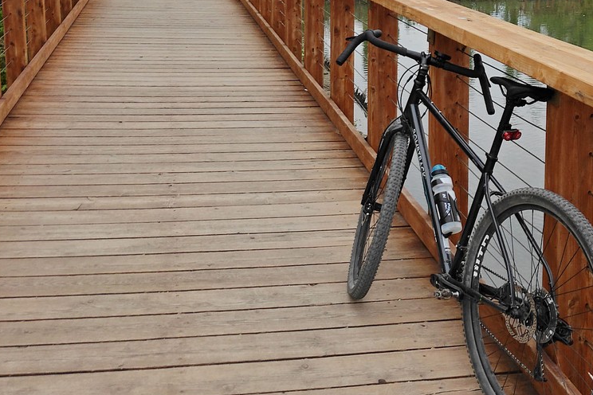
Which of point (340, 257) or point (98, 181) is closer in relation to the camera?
point (340, 257)

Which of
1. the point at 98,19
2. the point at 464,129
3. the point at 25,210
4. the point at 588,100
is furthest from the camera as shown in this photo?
the point at 98,19

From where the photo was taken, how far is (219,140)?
5270 millimetres

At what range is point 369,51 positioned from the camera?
15.0 ft

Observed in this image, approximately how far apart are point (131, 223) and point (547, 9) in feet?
90.6

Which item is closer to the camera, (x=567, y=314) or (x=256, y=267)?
(x=567, y=314)

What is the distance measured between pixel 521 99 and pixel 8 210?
2.53m

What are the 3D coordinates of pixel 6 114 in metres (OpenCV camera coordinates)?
(-1.69, -0.49, 5.64)

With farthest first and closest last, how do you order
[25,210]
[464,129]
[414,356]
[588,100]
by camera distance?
[25,210], [464,129], [414,356], [588,100]

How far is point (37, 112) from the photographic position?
228 inches

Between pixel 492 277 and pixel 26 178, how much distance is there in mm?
6307

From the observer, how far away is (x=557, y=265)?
2.37 meters

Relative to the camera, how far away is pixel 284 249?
3639 mm

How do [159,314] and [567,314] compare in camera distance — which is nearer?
[567,314]

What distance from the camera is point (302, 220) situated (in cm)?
398

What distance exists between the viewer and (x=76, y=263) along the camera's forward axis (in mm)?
3475

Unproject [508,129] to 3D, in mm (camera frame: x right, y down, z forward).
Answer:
(531, -171, 2358)

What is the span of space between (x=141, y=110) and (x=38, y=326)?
3.15 m

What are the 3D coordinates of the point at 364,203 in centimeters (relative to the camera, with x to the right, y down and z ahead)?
(23, 2, 319)

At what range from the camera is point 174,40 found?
8.76m

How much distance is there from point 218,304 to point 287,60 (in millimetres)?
4741

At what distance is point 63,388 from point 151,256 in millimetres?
998

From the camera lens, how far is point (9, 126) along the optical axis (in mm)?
5445
